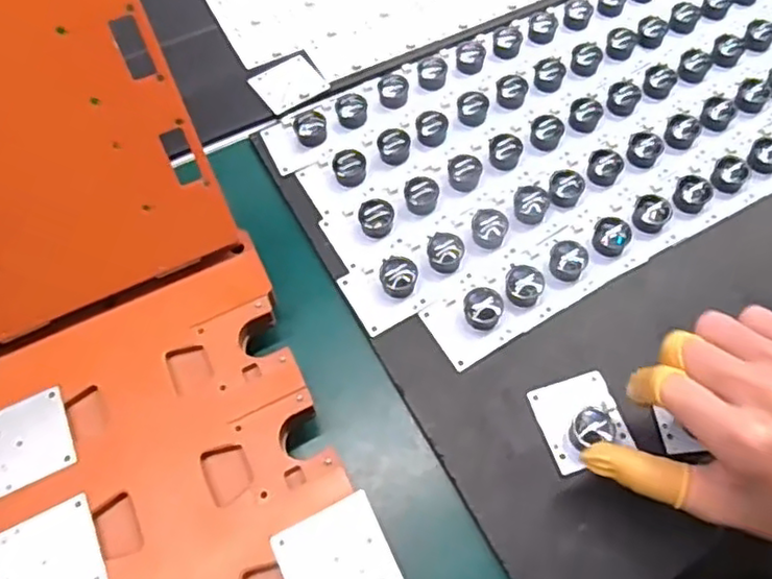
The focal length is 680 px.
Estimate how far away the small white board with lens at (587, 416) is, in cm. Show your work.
Edge pixels: (542, 387), (580, 472)
Physical size ≈ 5.0 cm
Size in pixels = √((580 - 542)² + (472 - 387)²) = 93 px
Depth = focal length · physical size / size in pixels = 680 · 5.0 / 93 = 36.6 cm
